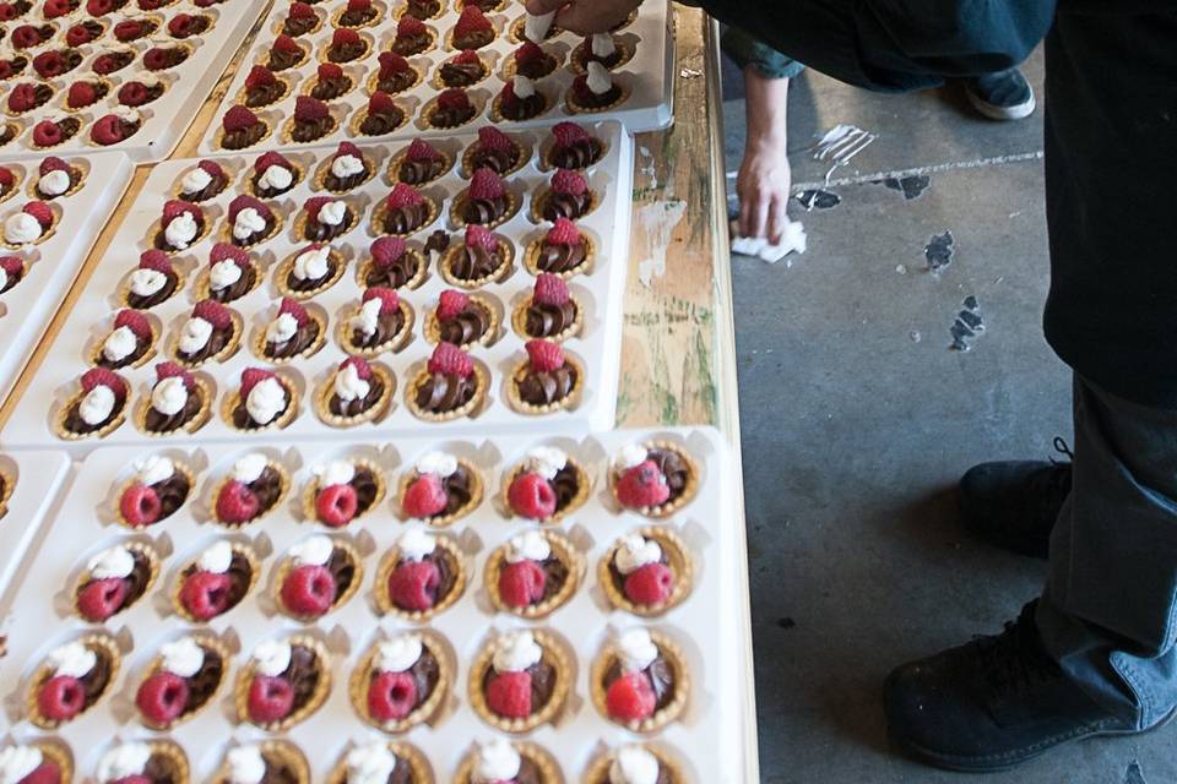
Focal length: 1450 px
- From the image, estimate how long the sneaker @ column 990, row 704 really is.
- 0.270 m.
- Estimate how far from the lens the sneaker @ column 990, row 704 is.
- 1.576 m.
